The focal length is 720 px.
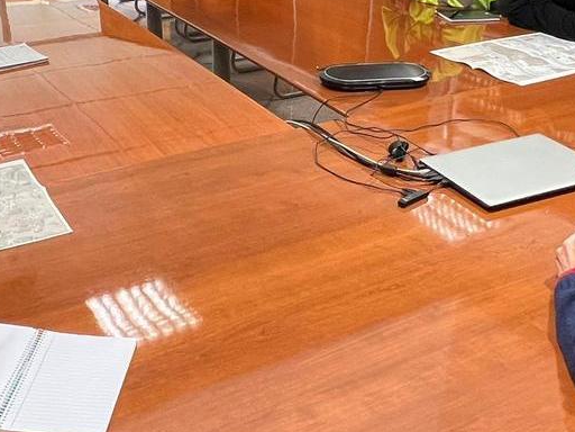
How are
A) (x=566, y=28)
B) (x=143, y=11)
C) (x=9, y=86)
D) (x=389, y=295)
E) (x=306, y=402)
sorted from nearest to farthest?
1. (x=306, y=402)
2. (x=389, y=295)
3. (x=9, y=86)
4. (x=566, y=28)
5. (x=143, y=11)

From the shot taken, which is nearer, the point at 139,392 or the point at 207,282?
the point at 139,392

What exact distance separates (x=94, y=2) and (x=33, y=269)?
196 cm

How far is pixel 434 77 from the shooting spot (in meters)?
2.14

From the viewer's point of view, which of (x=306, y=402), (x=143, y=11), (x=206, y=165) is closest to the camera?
(x=306, y=402)

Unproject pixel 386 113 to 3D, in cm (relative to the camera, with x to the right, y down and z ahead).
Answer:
(26, -27, 190)

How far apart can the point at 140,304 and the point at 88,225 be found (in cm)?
27

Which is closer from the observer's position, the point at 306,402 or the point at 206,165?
the point at 306,402

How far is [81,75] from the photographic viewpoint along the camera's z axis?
2097mm

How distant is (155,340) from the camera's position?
1081 millimetres

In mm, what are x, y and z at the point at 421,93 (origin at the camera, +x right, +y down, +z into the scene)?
(372, -343, 2010)

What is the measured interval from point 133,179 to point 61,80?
2.33ft

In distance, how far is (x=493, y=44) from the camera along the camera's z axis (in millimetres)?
2420

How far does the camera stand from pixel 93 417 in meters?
0.94

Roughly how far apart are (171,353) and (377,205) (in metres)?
0.58

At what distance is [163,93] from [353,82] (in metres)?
0.53

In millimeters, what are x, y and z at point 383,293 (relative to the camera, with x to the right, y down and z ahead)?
(155, 124, 1203)

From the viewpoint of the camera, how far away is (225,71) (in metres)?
3.20

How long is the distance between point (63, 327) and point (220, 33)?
165cm

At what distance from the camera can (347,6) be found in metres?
2.87

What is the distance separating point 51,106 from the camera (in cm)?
187

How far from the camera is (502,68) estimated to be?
219 cm

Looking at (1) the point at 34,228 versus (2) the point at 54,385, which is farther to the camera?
(1) the point at 34,228
